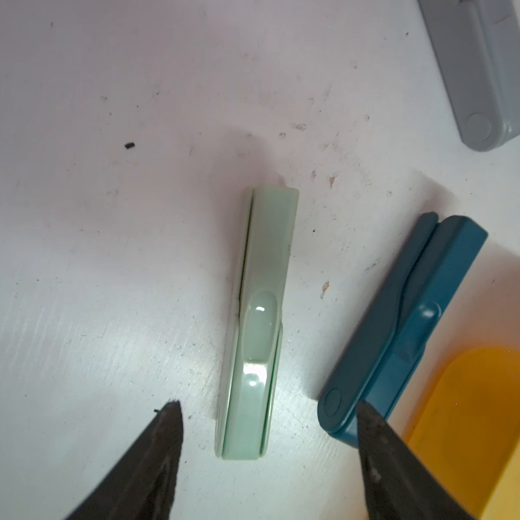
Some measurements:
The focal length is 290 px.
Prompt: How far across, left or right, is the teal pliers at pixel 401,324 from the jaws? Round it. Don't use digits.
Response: right by eight centimetres

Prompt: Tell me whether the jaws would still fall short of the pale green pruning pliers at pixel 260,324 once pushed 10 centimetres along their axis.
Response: no

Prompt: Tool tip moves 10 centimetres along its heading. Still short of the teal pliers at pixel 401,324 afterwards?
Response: no

